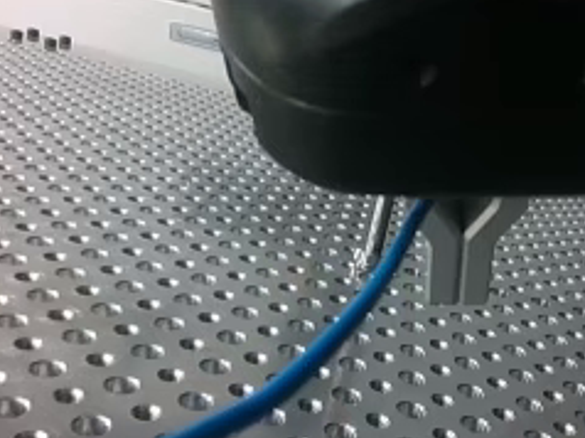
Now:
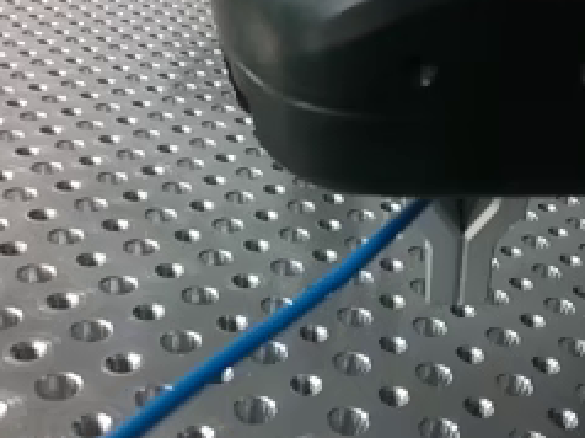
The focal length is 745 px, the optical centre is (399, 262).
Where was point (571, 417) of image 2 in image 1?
out of view
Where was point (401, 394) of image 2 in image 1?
out of view
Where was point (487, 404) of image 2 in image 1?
out of view
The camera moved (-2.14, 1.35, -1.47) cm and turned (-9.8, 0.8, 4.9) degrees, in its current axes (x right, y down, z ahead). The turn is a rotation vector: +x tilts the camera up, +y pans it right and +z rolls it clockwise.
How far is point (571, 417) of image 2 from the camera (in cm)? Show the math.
Same point in image 1: out of view, so can't triangulate
Estimated depth: about 17.7 cm
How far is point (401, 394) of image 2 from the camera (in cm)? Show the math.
Same point in image 1: out of view, so can't triangulate
Estimated depth: about 17.3 cm
